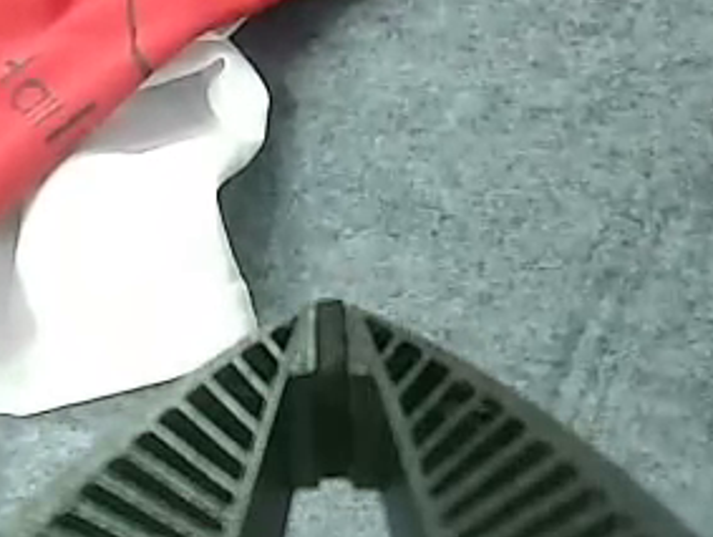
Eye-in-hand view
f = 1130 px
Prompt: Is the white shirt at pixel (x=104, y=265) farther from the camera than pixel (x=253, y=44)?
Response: nope

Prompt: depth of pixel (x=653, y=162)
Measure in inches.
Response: Looks like 13.0 in.

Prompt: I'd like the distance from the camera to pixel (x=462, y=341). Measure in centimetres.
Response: Estimated at 31.7 cm.

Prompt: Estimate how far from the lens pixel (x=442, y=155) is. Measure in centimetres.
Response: I'd say 34.8 cm.

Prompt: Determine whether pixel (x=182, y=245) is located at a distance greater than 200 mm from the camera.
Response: yep

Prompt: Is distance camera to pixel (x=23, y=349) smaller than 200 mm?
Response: nope

